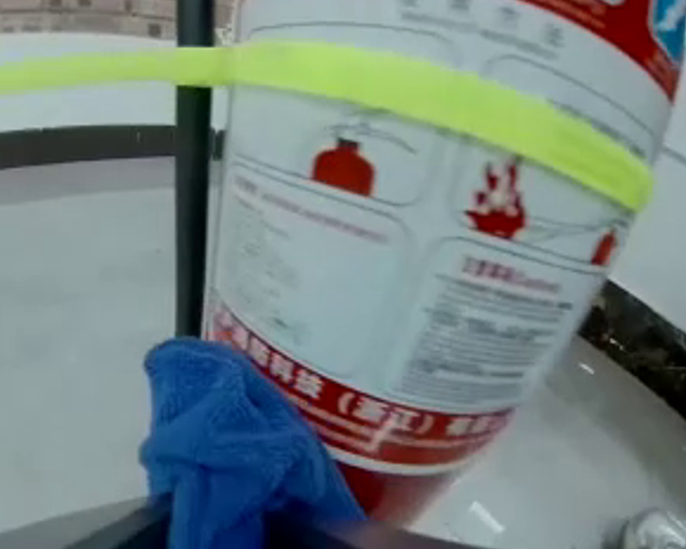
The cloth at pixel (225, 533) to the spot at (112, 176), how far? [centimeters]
About 81.9 centimeters apart.
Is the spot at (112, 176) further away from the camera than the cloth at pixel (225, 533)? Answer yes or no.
Yes
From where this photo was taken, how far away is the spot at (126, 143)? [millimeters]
853 millimeters or so.
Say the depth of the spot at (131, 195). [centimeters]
Looks like 58.0 centimeters.
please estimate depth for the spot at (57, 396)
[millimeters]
About 182 millimeters.
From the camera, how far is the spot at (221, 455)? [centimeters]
It's 8.7 centimeters away.
